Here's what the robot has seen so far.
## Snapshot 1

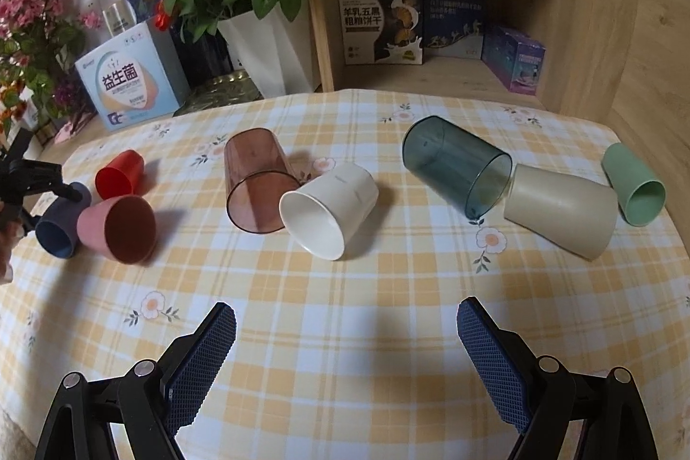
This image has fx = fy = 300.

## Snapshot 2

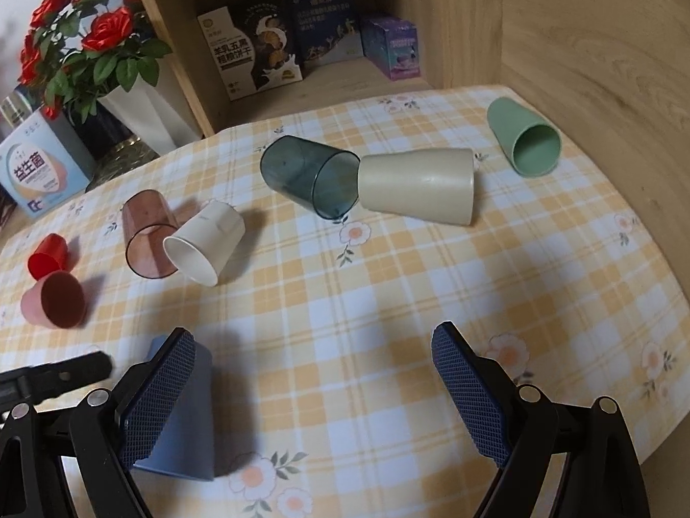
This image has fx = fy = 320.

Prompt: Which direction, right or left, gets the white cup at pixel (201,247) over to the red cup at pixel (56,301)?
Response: left

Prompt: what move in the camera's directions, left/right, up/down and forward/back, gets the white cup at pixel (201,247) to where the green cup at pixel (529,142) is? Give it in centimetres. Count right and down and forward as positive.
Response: (36.4, -12.9, 3.8)

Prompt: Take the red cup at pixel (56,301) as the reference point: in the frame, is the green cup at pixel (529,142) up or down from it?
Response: up

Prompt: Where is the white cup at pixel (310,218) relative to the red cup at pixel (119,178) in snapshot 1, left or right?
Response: right

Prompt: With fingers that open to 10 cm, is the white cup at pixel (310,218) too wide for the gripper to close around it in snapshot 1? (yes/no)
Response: No.

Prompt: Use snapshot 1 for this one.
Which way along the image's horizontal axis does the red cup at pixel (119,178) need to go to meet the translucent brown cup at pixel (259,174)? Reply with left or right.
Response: right

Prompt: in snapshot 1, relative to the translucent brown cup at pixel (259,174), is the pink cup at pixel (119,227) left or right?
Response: left

